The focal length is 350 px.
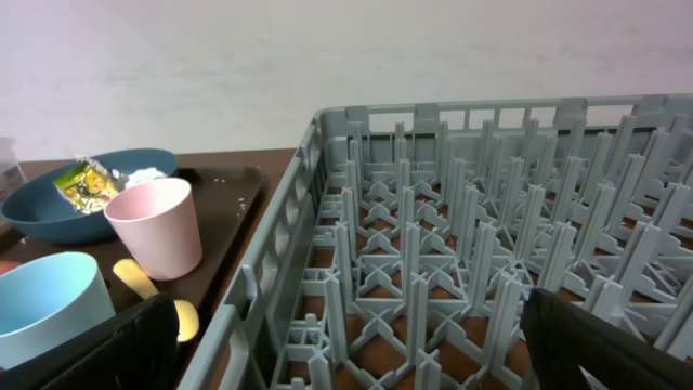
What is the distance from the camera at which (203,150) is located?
64.4 centimetres

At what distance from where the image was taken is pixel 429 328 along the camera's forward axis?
0.278 m

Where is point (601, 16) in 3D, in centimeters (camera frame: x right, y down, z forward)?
(37.6, -25.7, 50.5)

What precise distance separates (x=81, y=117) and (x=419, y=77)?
1.960ft

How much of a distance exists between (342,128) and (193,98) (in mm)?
282

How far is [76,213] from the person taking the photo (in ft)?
1.494

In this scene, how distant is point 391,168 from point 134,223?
32.7 centimetres

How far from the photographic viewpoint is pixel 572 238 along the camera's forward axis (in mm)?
251

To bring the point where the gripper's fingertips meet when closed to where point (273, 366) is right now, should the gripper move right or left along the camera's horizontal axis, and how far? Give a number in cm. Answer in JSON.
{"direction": "left", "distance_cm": 4.9}

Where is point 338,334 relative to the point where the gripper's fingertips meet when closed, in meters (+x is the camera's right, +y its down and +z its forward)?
(-0.003, 0.067, 0.158)

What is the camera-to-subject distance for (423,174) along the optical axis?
0.484 metres

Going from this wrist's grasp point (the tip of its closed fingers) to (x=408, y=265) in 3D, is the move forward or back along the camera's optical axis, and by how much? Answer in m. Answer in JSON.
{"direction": "forward", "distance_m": 0.180}

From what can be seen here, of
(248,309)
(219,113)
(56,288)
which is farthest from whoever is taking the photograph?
(219,113)

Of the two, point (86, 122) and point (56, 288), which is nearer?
point (56, 288)

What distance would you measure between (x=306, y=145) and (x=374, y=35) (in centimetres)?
25.5

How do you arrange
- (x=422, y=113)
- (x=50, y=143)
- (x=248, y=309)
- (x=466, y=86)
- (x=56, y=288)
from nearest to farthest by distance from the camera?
(x=248, y=309), (x=56, y=288), (x=422, y=113), (x=466, y=86), (x=50, y=143)

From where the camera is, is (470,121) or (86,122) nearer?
(470,121)

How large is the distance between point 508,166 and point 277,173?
1.099 ft

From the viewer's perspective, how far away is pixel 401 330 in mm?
277

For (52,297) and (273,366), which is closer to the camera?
(273,366)

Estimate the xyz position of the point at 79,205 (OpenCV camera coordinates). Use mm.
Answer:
(-330, 15, 436)

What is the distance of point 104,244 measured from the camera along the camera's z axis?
1.356 ft

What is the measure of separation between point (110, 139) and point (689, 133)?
2.910ft

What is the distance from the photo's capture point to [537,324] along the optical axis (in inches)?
3.29

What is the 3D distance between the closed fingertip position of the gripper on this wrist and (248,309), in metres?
0.140

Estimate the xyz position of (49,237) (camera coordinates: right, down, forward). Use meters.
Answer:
(-0.333, 0.050, 0.394)

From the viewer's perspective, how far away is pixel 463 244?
322mm
